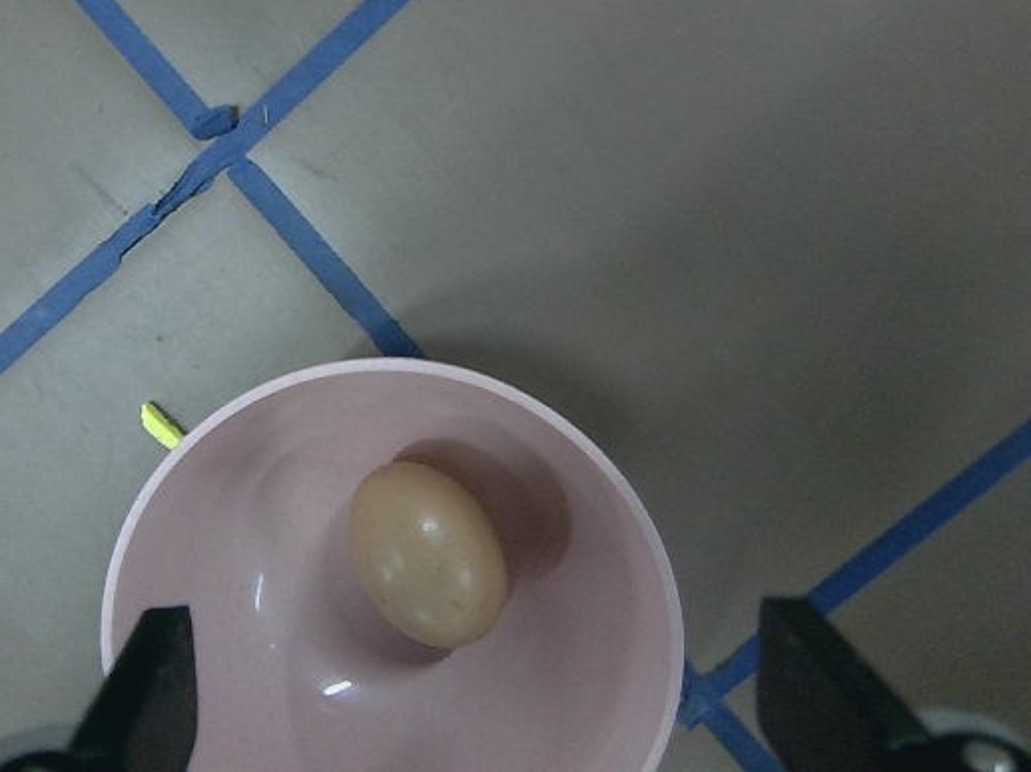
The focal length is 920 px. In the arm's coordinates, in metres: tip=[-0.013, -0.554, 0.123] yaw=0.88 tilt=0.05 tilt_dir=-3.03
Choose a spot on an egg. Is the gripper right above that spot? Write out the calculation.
Egg: at (425, 553)
Going straight down, the gripper lands at: (454, 462)
Error right in the picture ≈ -0.009 m
Error up in the picture ≈ -0.019 m
Picture right, in the arm's axes = (cos(yaw), sin(yaw)) = (cos(0.88), sin(0.88)) = (0.637, 0.771)
Picture up, in the arm's axes = (-sin(yaw), cos(yaw)) = (-0.771, 0.637)
Move = error right × picture right + error up × picture up = -0.009 × (0.637, 0.771) + (-0.019) × (-0.771, 0.637) = (0.009, -0.019) m
Goal = tip + move = (-0.013, -0.554) + (0.009, -0.019) = (-0.004, -0.573) m
Distance to move = √(0.009² + (-0.019)²) = 0.021 m
Lined up (within 0.02 m)? 0.021 ≥ 0.02, so no
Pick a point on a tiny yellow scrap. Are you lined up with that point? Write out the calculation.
Tiny yellow scrap: at (156, 421)
Going straight down, the gripper lands at: (454, 462)
Error right in the picture ≈ -0.093 m
Error up in the picture ≈ 0.010 m
Picture right, in the arm's axes = (cos(yaw), sin(yaw)) = (cos(0.88), sin(0.88)) = (0.637, 0.771)
Picture up, in the arm's axes = (-sin(yaw), cos(yaw)) = (-0.771, 0.637)
Move = error right × picture right + error up × picture up = -0.093 × (0.637, 0.771) + 0.010 × (-0.771, 0.637) = (-0.067, -0.065) m
Goal = tip + move = (-0.013, -0.554) + (-0.067, -0.065) = (-0.080, -0.619) m
Distance to move = √((-0.067)² + (-0.065)²) = 0.093 m
Lined up (within 0.02 m)? 0.093 ≥ 0.02, so no
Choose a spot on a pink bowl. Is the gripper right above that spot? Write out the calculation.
Pink bowl: at (310, 687)
Going straight down, the gripper lands at: (454, 462)
Error right in the picture ≈ -0.044 m
Error up in the picture ≈ -0.070 m
Picture right, in the arm's axes = (cos(yaw), sin(yaw)) = (cos(0.88), sin(0.88)) = (0.637, 0.771)
Picture up, in the arm's axes = (-sin(yaw), cos(yaw)) = (-0.771, 0.637)
Move = error right × picture right + error up × picture up = -0.044 × (0.637, 0.771) + (-0.070) × (-0.771, 0.637) = (0.026, -0.079) m
Goal = tip + move = (-0.013, -0.554) + (0.026, -0.079) = (0.013, -0.633) m
Distance to move = √(0.026² + (-0.079)²) = 0.083 m
Lined up (within 0.02 m)? 0.083 ≥ 0.02, so no
